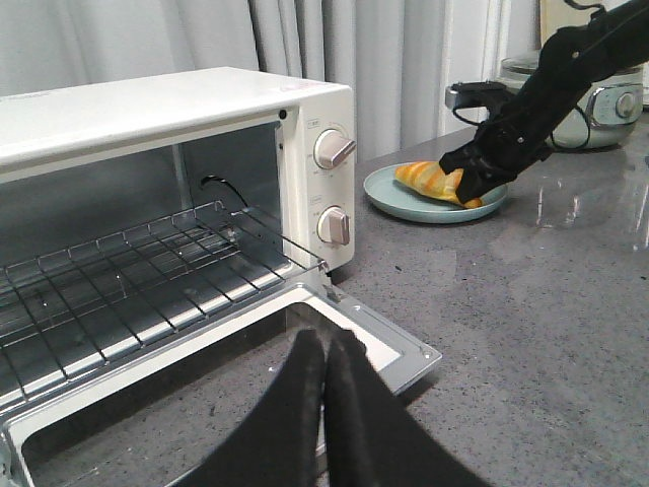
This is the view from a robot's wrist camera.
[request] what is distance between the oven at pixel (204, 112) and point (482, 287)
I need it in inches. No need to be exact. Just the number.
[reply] 12
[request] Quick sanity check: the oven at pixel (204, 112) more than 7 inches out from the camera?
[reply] Yes.
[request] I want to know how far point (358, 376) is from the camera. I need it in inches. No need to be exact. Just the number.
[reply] 3
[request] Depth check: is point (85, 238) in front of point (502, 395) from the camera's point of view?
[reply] No.
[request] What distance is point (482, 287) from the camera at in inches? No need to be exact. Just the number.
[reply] 20
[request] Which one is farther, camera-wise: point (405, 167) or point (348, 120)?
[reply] point (405, 167)
